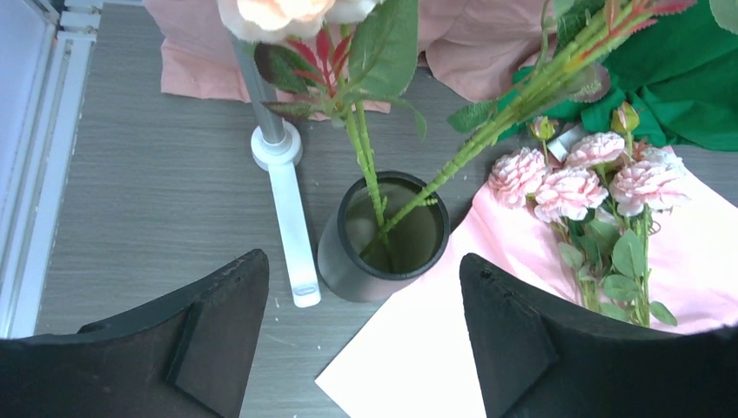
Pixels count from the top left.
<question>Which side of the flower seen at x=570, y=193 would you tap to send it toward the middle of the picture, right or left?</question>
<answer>right</answer>
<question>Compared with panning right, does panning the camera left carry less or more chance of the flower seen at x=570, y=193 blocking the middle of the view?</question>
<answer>less</answer>
